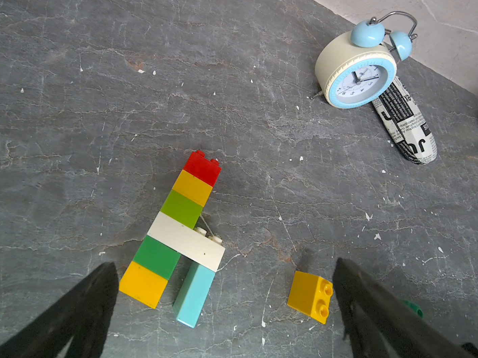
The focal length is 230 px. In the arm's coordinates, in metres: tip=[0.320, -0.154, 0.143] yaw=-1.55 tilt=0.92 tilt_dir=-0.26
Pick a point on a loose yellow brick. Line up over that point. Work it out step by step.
Loose yellow brick: pixel (310, 297)
Where the gripper would land: (179, 263)
Error right in the image ≈ 0.113 m
Error up in the image ≈ -0.026 m
Image right, in the arm's axes = (cos(yaw), sin(yaw)) = (cos(-1.55), sin(-1.55)) = (0.021, -1.000)
Image up, in the arm's axes = (-sin(yaw), cos(yaw)) = (1.000, 0.021)
Move = error right * image right + error up * image up = 0.113 * (0.021, -1.000) + (-0.026) * (1.000, 0.021) = (-0.024, -0.114) m
Goal = tip + move = (0.320, -0.154) + (-0.024, -0.114) = (0.296, -0.268) m
Length of the move = sqrt((-0.024)^2 + (-0.114)^2) = 0.116 m
Lined up to begin with (within 0.02 m)? 0.116 >= 0.02, so no
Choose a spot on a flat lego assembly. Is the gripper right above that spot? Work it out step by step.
Flat lego assembly: pixel (184, 222)
Where the gripper would land: (179, 263)
Error right in the image ≈ -0.003 m
Error up in the image ≈ 0.031 m
Image right, in the arm's axes = (cos(yaw), sin(yaw)) = (cos(-1.55), sin(-1.55)) = (0.021, -1.000)
Image up, in the arm's axes = (-sin(yaw), cos(yaw)) = (1.000, 0.021)
Move = error right * image right + error up * image up = -0.003 * (0.021, -1.000) + 0.031 * (1.000, 0.021) = (0.031, 0.004) m
Goal = tip + move = (0.320, -0.154) + (0.031, 0.004) = (0.351, -0.150) m
Length of the move = sqrt(0.031^2 + 0.004^2) = 0.031 m
Lined up (within 0.02 m)? 0.031 >= 0.02, so no
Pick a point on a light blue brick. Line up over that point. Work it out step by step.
Light blue brick: pixel (194, 294)
Where the gripper would land: (179, 263)
Error right in the image ≈ 0.009 m
Error up in the image ≈ -0.019 m
Image right, in the arm's axes = (cos(yaw), sin(yaw)) = (cos(-1.55), sin(-1.55)) = (0.021, -1.000)
Image up, in the arm's axes = (-sin(yaw), cos(yaw)) = (1.000, 0.021)
Move = error right * image right + error up * image up = 0.009 * (0.021, -1.000) + (-0.019) * (1.000, 0.021) = (-0.019, -0.009) m
Goal = tip + move = (0.320, -0.154) + (-0.019, -0.009) = (0.301, -0.163) m
Length of the move = sqrt((-0.019)^2 + (-0.009)^2) = 0.021 m
Lined up to begin with (within 0.02 m)? 0.021 >= 0.02, so no
